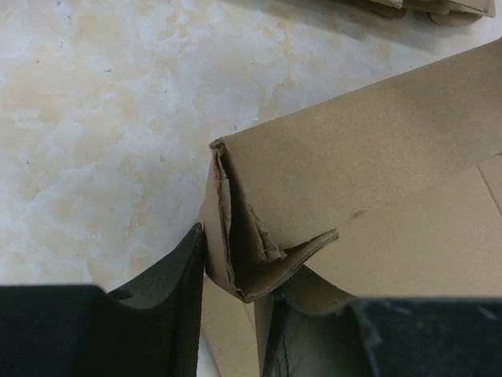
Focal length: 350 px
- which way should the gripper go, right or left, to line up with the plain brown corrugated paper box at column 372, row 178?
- Right
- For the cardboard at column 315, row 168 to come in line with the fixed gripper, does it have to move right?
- No
